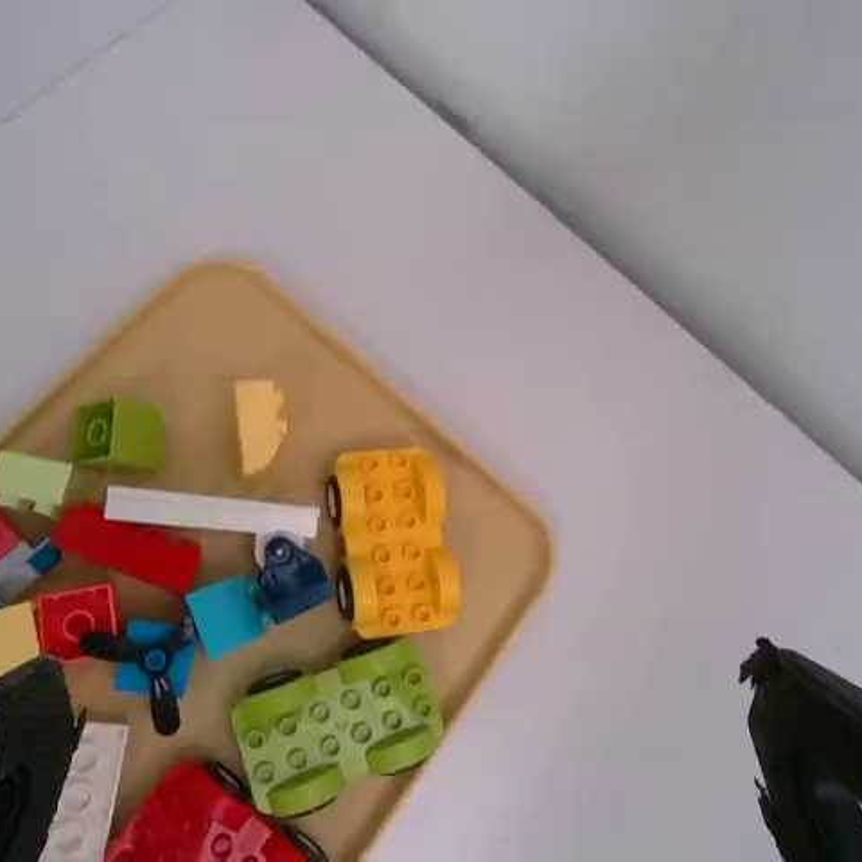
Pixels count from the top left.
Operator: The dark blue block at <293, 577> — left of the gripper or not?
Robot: Yes.
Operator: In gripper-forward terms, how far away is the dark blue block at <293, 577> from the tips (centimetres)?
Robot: Estimated 20.3 cm.
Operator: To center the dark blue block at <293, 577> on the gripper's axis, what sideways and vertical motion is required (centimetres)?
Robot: Go 5.7 cm to the left and 13.6 cm down.
